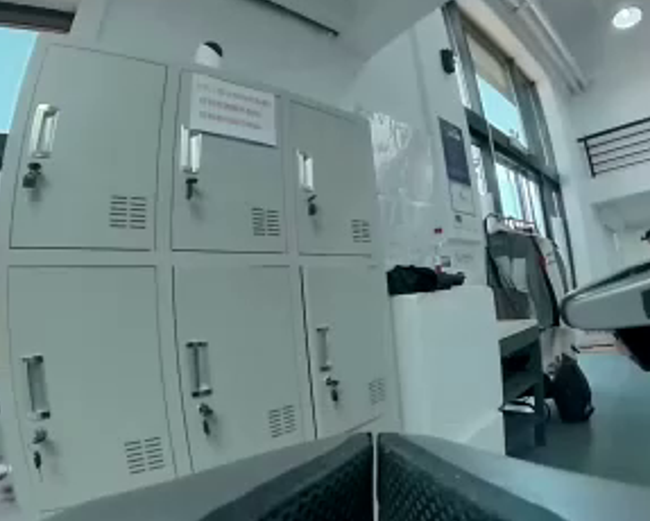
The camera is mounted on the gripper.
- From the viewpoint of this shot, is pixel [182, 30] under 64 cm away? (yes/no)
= No
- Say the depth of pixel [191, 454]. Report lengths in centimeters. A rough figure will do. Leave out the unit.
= 61
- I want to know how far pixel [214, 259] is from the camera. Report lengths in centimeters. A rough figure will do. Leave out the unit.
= 72
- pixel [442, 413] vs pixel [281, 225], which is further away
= pixel [442, 413]
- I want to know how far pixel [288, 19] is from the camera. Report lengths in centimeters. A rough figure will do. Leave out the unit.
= 158
